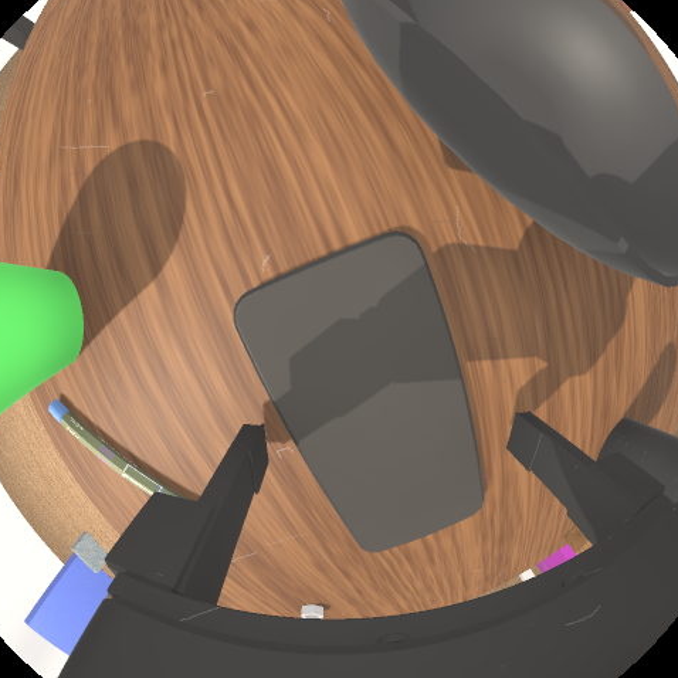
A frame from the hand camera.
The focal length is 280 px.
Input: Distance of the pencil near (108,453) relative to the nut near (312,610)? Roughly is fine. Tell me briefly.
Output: Somewhere around 177 mm.
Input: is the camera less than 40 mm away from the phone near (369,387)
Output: no
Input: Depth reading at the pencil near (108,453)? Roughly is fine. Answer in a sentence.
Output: I'd estimate 99 mm.
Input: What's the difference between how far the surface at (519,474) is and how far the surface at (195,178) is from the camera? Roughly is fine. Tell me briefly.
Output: By about 36 mm.
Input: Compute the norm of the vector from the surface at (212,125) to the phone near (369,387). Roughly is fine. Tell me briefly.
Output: Just about 120 mm.
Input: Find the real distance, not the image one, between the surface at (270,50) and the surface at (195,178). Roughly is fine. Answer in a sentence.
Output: It's about 71 mm.
